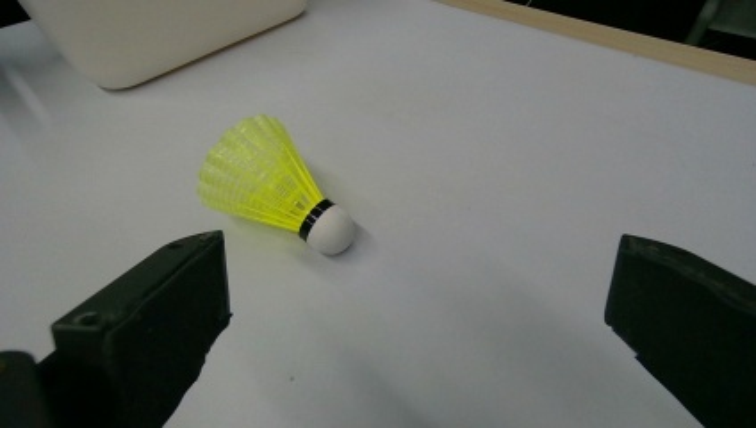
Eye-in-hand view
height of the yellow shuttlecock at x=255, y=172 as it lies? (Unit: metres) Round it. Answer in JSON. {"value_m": 0.05}
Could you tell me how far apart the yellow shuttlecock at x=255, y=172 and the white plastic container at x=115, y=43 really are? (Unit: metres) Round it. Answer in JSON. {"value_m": 0.23}
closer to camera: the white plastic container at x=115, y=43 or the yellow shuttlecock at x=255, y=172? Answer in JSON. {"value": "yellow shuttlecock"}
